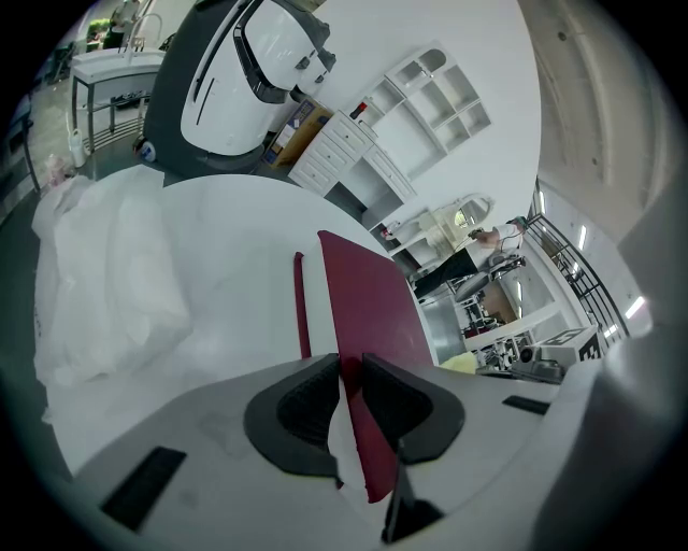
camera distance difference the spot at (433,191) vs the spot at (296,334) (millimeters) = 1628
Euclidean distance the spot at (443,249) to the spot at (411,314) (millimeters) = 2154
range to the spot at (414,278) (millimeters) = 2513
